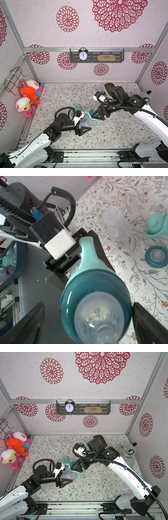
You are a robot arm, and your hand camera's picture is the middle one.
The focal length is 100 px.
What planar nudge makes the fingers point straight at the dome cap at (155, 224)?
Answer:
207 mm right and 12 mm up should do it.
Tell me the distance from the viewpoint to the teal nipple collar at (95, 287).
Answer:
Looks like 80 mm.
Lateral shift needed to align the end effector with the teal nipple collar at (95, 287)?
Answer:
Roughly 5 mm right.
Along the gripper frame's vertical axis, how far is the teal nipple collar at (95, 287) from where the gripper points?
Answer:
28 mm up in the wrist view.
